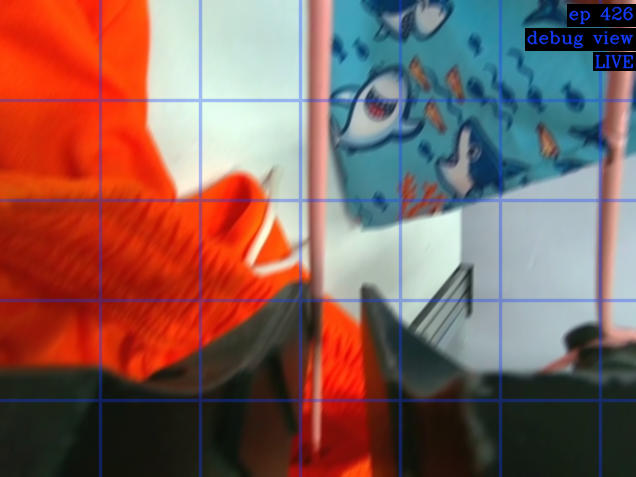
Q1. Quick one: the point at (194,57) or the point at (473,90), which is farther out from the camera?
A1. point at (473,90)

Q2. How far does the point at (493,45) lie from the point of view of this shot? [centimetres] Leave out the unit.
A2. 26.1

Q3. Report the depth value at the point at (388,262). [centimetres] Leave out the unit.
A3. 45.6

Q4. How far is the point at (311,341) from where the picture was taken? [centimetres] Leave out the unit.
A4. 14.3

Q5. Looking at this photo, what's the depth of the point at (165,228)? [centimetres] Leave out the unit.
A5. 16.7

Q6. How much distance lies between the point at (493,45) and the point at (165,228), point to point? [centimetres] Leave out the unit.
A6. 22.4

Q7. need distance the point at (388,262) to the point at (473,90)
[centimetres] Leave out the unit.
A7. 22.2

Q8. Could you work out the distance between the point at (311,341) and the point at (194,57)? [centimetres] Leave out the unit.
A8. 17.0

